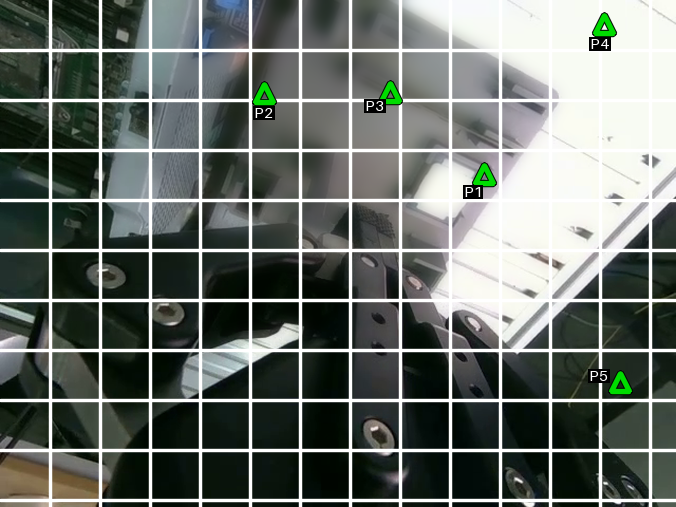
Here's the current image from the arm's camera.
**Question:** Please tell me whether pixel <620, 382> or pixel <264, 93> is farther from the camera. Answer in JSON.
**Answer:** {"value": "pixel <620, 382>"}

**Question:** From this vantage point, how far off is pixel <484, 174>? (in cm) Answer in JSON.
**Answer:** {"value_cm": 35}

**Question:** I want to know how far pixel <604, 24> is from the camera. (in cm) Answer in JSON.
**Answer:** {"value_cm": 30}

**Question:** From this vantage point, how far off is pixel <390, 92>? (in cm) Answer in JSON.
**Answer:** {"value_cm": 31}

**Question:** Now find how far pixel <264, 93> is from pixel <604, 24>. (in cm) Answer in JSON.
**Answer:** {"value_cm": 26}

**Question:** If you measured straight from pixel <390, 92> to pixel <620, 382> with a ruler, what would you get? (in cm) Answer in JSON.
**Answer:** {"value_cm": 183}

